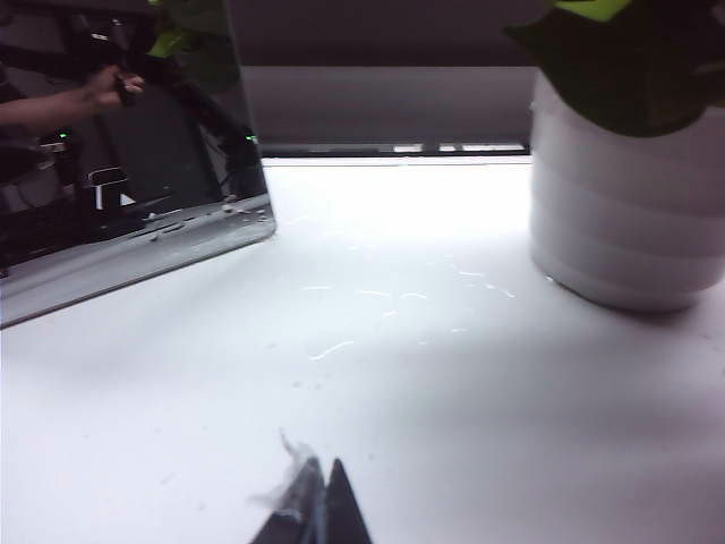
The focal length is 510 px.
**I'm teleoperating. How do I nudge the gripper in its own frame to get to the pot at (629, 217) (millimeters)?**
Move the gripper 141 mm right, 25 mm down and 185 mm forward.

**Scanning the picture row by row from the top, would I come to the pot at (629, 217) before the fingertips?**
Yes.

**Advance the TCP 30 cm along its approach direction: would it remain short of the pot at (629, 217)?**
no

